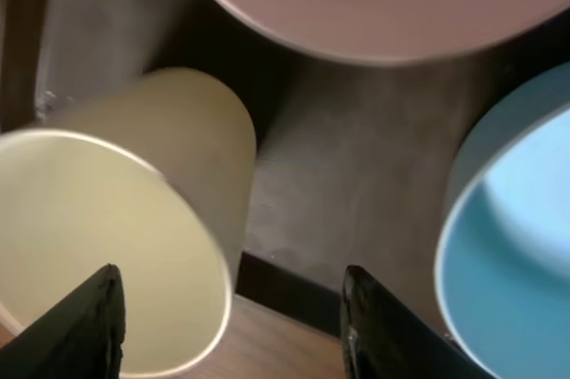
If the robot's other arm moved the light-blue bowl at x=555, y=266 into line with this gripper, toward which side of the image would it move it? Answer: left
To reach the cup at x=32, y=216, does the light-blue bowl at x=555, y=266 need to go left or right, judging by the image? Answer: left
Would the fingertips go beyond being level with the light-blue bowl at x=555, y=266 if the gripper moved 5 centimetres the way it points? Yes or no? Answer: No.
